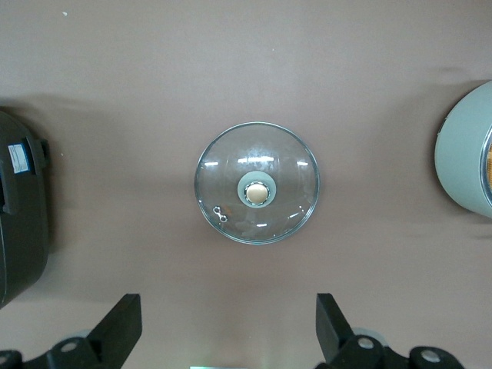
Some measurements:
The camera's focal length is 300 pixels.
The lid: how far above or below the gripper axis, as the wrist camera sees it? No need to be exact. 0.05 m up
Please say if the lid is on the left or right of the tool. Right
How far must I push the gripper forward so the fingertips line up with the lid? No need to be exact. 0.38 m
